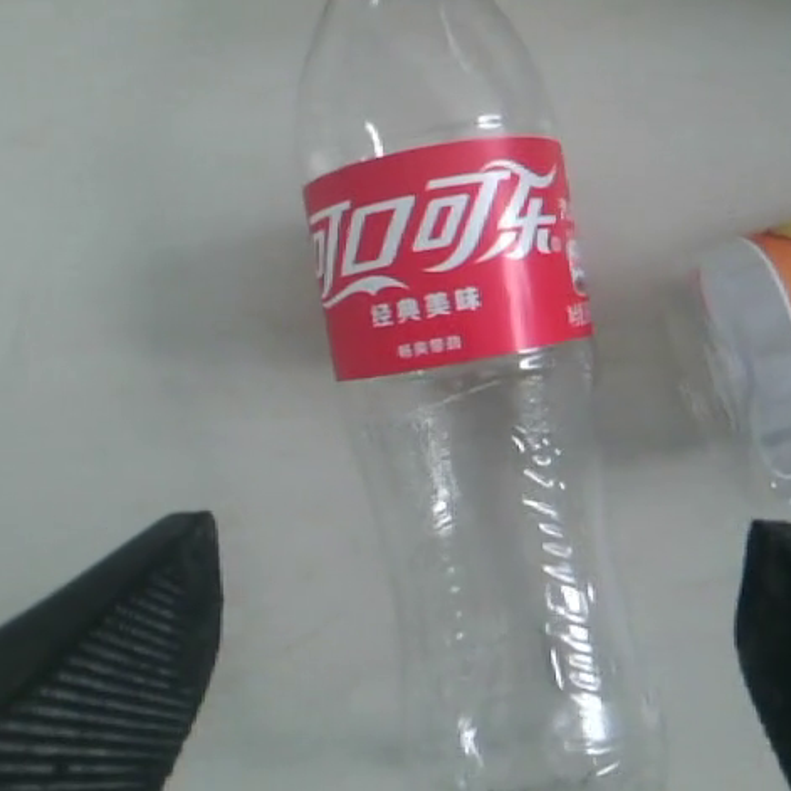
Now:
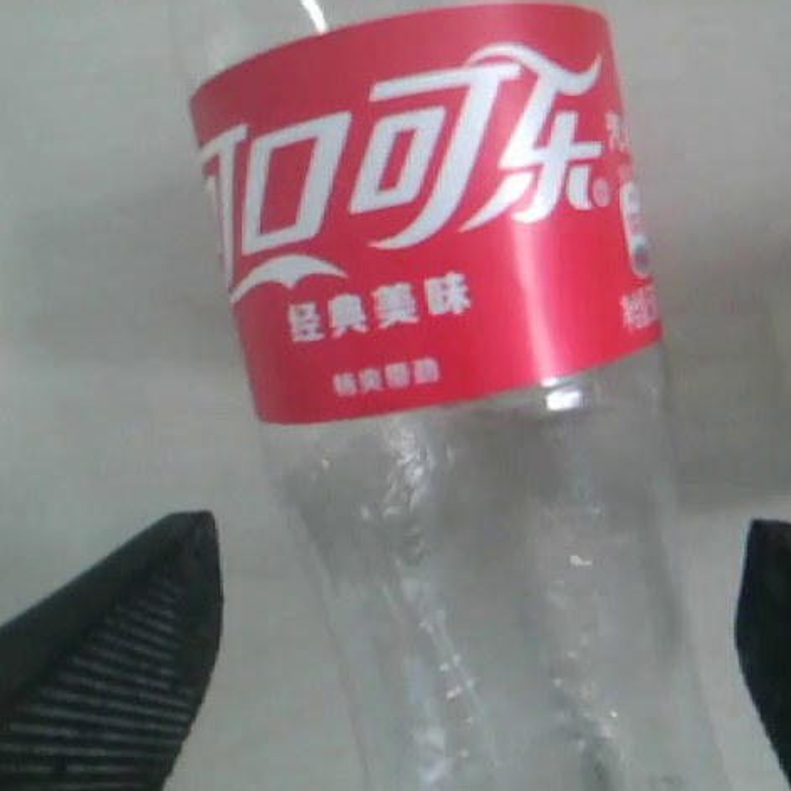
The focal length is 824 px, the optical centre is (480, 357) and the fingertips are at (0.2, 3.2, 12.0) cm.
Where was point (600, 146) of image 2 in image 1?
[555, 217]
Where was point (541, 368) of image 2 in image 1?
[519, 343]
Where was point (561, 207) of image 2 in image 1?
[533, 251]
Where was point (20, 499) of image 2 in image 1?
[135, 459]
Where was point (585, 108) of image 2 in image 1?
[546, 195]
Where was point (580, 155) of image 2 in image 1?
[543, 222]
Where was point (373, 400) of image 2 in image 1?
[422, 359]
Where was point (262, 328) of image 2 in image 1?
[351, 319]
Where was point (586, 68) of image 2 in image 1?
[548, 173]
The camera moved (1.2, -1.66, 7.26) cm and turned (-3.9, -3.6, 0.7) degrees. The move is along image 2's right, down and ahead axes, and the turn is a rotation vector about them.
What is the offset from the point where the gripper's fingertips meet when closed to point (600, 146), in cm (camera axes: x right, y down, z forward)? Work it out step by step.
Same point in image 1: (555, 217)
Lens distortion: small, but there's too little parallax to triangulate reliably
Depth by eye ≈ 10.8 cm
Right of the camera = (x − centre x) × depth / focal length = (600 − 480) × 10.8 / 824 = 1.6 cm
Down from the camera = (y − centre y) × depth / focal length = (146 − 357) × 10.8 / 824 = -2.8 cm
Offset = (right, down, depth) − fingertips = (1.6, -2.8, 10.8) − (0.2, 3.2, 12.0) = (1.4, -6.0, -1.2) cm
Between the fingers? no
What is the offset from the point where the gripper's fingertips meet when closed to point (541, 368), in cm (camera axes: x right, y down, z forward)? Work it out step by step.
Same point in image 1: (519, 343)
Lens distortion: small
Without the rotation = (519, 343) rotated by (3.9, 3.6, -0.7) degrees = (571, 286)
Parallax in y = 286 − 368 = -82 px
Pixels from centre = 286 − 357 = -71 px
Depth = (focal length × move down − pixels from centre × move ahead) / parallax = (824 × (-1.66) − (-71) × 7.26) / (-82) = (-1367.84 − (-515.46)) / (-82) = -852.38 / (-82) = 10.4 cm
Right of the camera = (x − centre x) × depth / focal length = (541 − 480) × 10.4 / 824 = 0.8 cm
Down from the camera = (y − centre y) × depth / focal length = (368 − 357) × 10.4 / 824 = 0.1 cm
Offset = (right, down, depth) − fingertips = (0.8, 0.1, 10.4) − (0.2, 3.2, 12.0) = (0.6, -3.1, -1.6) cm
Between the fingers? no
